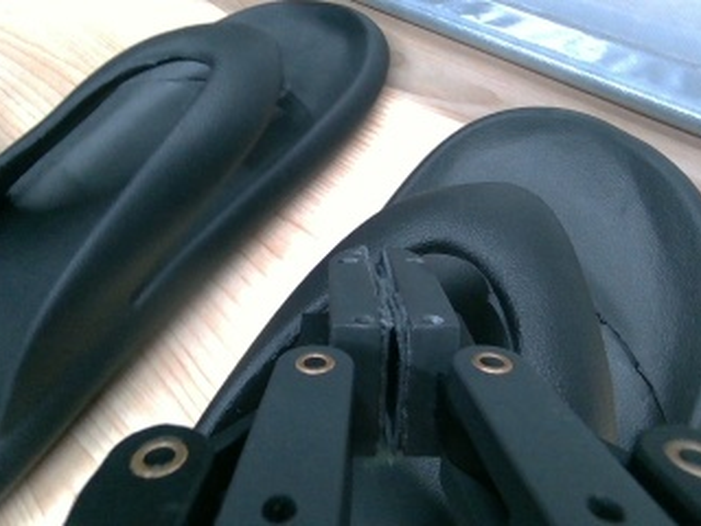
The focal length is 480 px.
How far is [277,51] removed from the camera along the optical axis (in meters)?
0.177

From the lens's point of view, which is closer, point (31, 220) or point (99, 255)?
point (99, 255)

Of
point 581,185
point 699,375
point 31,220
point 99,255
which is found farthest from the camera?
point 31,220

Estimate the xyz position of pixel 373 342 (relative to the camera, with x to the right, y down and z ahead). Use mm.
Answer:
(4, 13, 78)

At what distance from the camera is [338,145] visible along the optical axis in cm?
20.0

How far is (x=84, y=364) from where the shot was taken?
157 mm

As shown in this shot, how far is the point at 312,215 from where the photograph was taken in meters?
0.196

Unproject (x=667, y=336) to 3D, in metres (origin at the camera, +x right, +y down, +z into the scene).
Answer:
(0.085, 0.020, 0.130)

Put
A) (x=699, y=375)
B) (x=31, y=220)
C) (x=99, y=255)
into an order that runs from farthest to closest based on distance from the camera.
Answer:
1. (x=31, y=220)
2. (x=99, y=255)
3. (x=699, y=375)

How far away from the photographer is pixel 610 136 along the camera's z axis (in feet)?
0.550

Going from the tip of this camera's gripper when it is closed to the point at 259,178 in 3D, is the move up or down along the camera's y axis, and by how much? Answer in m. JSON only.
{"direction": "up", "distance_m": 0.039}

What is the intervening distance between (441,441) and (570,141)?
0.133 metres

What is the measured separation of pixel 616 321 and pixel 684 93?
4.13 inches

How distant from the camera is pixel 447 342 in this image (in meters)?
0.078

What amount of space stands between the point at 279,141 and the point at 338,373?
13.7 centimetres

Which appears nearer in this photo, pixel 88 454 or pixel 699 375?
pixel 699 375

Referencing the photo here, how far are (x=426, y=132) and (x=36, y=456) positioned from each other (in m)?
0.191

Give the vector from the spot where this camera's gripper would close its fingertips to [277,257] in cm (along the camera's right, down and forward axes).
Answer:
(-3.5, -0.9, 7.8)

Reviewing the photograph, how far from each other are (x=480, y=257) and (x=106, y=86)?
14.3cm

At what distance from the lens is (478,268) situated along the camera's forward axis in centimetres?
12.1

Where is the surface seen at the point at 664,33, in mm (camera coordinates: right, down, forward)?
(128, -94, 197)

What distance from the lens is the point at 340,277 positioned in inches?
3.67

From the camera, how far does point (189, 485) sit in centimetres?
5.2

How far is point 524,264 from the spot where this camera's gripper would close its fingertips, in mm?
38

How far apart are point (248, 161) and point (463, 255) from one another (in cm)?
9.8

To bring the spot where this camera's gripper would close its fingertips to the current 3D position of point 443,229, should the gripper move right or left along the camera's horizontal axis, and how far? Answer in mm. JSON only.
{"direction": "right", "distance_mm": 20}

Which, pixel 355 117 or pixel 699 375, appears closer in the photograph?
pixel 699 375
